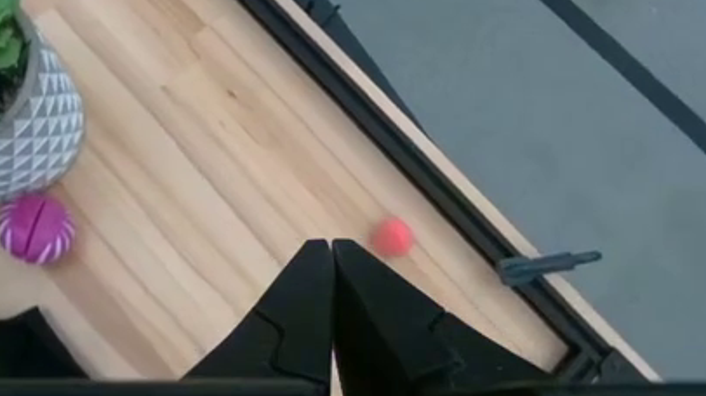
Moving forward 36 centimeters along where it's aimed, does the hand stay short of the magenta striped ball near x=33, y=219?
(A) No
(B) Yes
(A) No
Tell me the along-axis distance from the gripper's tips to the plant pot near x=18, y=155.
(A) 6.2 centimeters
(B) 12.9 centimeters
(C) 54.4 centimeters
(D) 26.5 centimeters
(D) 26.5 centimeters
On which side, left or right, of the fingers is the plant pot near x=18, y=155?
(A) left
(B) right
(A) left
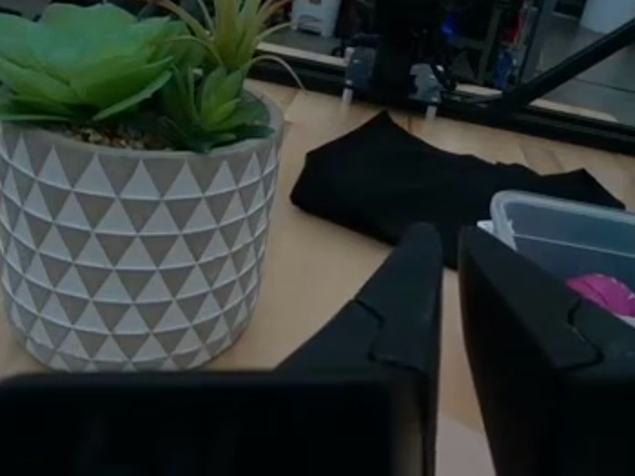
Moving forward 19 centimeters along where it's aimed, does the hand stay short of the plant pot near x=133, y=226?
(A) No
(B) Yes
(A) No
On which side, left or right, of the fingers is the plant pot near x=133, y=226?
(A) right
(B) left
(B) left
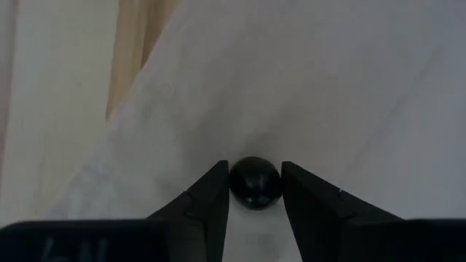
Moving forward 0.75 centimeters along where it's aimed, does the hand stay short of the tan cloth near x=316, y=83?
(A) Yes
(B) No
(A) Yes
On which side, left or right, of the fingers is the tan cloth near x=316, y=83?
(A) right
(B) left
(A) right
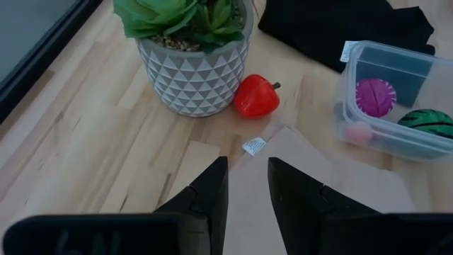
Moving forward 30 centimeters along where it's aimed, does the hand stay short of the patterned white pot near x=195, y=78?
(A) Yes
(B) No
(B) No
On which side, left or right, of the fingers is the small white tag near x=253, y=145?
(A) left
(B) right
(B) right
